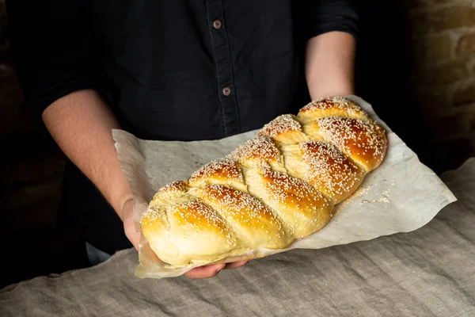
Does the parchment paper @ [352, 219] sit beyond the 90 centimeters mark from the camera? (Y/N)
Y.

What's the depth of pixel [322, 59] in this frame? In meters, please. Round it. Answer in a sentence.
From where the picture was taken, pixel [322, 59] is about 1.34 meters away.

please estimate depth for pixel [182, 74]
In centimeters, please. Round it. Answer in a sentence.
In this image, the depth of pixel [182, 74] is roughly 122 centimeters.

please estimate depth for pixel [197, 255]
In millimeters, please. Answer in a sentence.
The camera is separated from pixel [197, 255] by 1010 millimeters.

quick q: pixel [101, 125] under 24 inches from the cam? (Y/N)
N.

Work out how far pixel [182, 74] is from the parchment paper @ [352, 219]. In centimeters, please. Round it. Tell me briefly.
Straight-line distance, pixel [182, 74] to the parchment paper @ [352, 219]: 32 centimeters.

